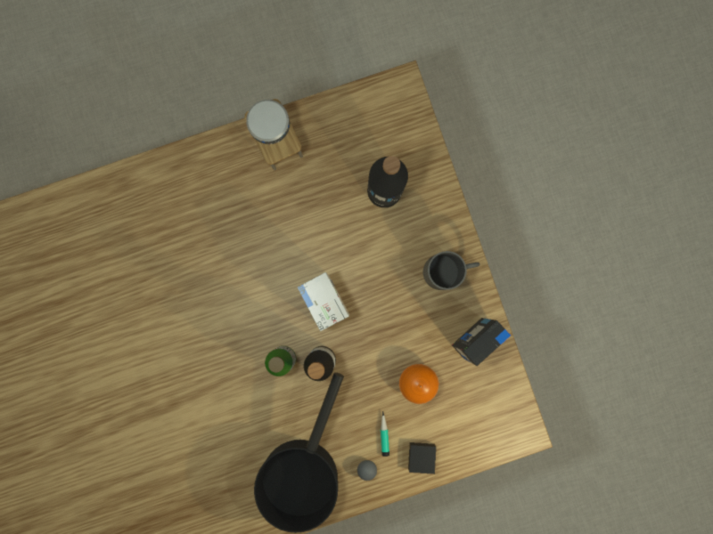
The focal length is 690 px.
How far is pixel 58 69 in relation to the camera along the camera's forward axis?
2180 mm

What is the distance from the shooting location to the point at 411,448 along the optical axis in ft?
4.78

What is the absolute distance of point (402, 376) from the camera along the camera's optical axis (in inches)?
56.79

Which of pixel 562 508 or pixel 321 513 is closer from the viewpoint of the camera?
pixel 321 513

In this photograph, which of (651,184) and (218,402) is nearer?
(218,402)

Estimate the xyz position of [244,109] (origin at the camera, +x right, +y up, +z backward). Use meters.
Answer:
(-0.353, 0.500, -2.175)

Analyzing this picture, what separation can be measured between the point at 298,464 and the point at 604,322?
3.763ft

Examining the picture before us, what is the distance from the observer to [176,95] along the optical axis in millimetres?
2177

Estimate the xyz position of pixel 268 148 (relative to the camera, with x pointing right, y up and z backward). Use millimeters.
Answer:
(-180, 243, -1408)

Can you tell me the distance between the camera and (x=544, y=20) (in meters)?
2.19

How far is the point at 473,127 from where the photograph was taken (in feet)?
7.13

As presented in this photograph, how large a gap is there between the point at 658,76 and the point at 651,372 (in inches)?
36.86

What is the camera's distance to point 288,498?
4.852 feet

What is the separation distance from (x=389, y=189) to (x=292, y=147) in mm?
240

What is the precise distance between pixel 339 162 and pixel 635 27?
1.26 metres

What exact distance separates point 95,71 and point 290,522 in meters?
1.54

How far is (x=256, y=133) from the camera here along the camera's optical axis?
4.507 feet

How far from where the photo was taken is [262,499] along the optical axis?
143.5 cm

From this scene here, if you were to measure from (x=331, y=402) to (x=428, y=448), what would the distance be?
245mm

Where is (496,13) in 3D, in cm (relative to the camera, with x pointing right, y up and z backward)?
(44.7, 80.7, -219.0)

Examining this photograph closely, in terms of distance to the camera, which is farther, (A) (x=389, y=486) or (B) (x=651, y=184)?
(B) (x=651, y=184)
